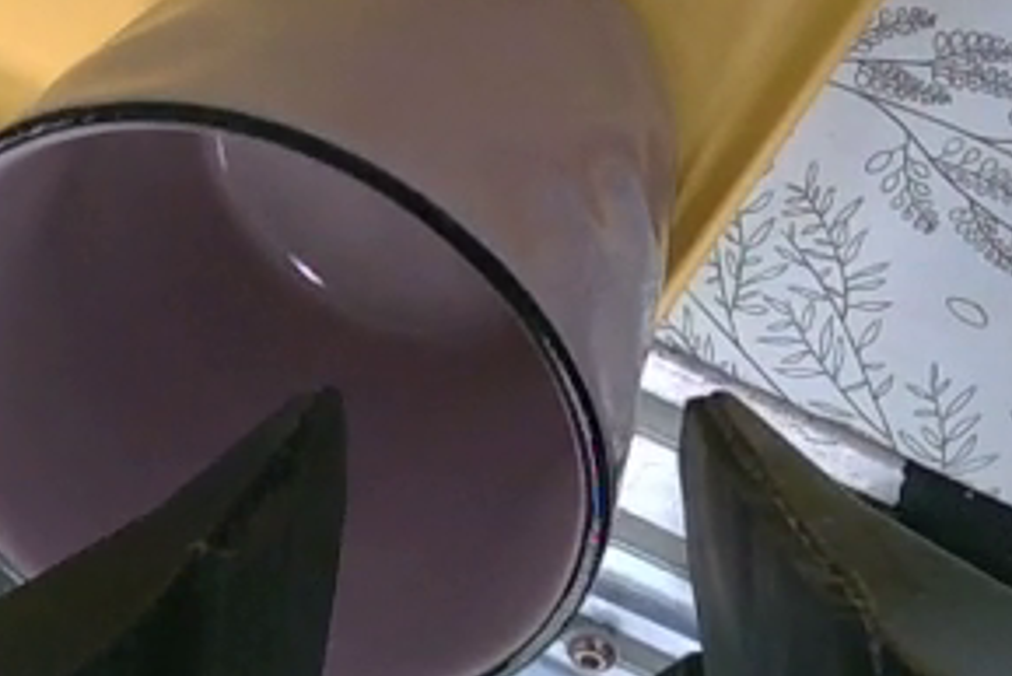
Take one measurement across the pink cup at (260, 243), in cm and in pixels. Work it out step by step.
Real size ≈ 7.4 cm
Edge pixels: (4, 131), (633, 407)
Apparent size = √((633 - 4)² + (407 - 131)²) = 687 px
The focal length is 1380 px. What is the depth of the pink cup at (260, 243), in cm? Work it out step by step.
Depth = focal length × real size / apparent size = 1380 × 7.4 / 687 = 14.9 cm
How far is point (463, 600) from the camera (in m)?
0.175
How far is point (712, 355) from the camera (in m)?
0.247
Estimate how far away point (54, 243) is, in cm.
18.1
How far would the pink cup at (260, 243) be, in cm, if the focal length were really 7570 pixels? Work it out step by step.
Depth = focal length × real size / apparent size = 7570 × 7.4 / 687 = 81.5 cm
